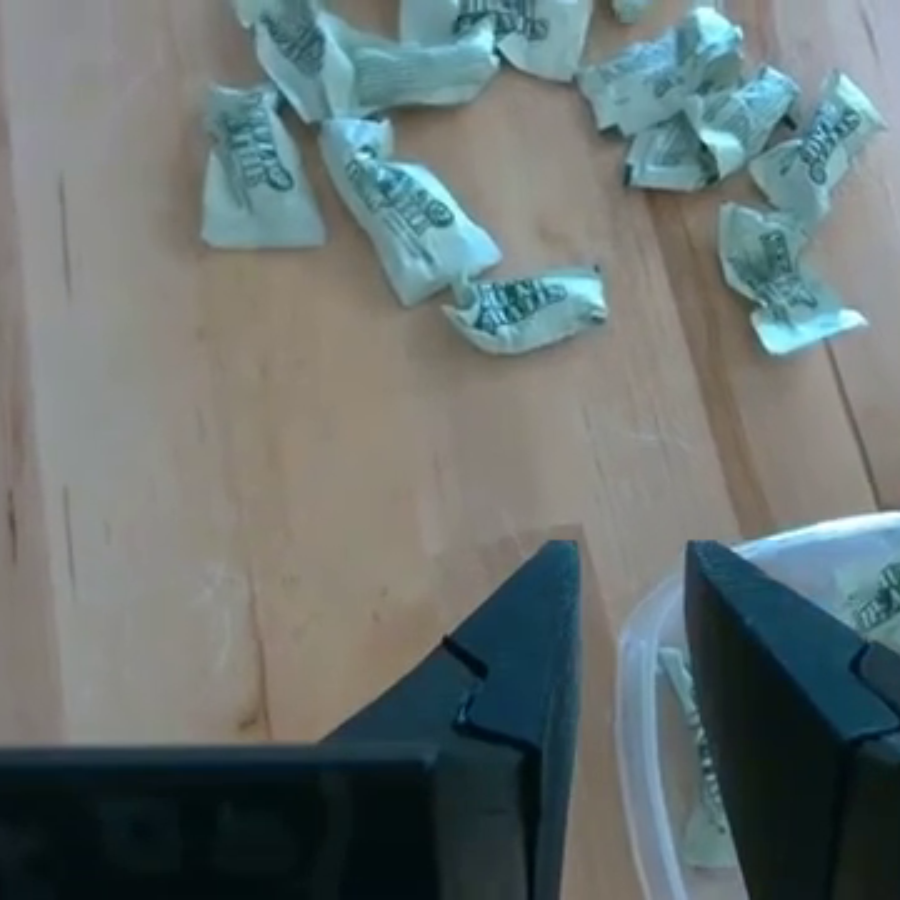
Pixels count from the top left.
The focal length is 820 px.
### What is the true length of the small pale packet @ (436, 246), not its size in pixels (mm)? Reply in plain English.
In the real world, the longest dimension of the small pale packet @ (436, 246) is about 51mm.

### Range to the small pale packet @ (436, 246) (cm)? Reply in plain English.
Seen from the camera, the small pale packet @ (436, 246) lies at a depth of 23.0cm.

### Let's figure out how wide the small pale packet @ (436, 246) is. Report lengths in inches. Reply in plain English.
The small pale packet @ (436, 246) has a width of 1.0in.

